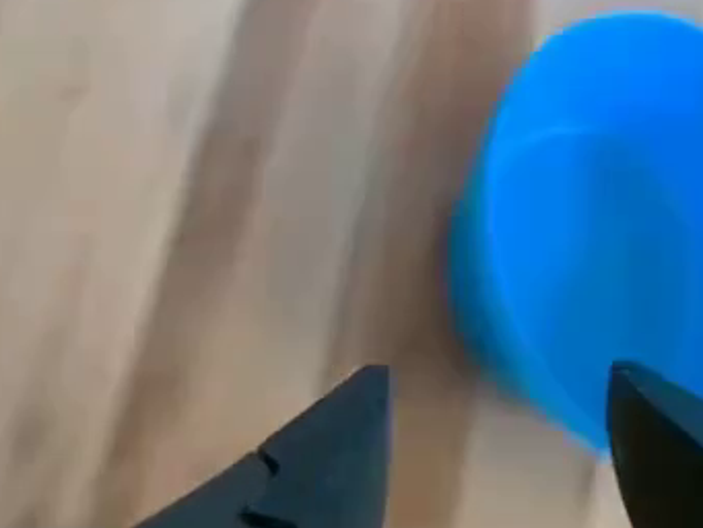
The distance separating the blue bowl near (648, 250) from the fingertips is 11.3 cm.
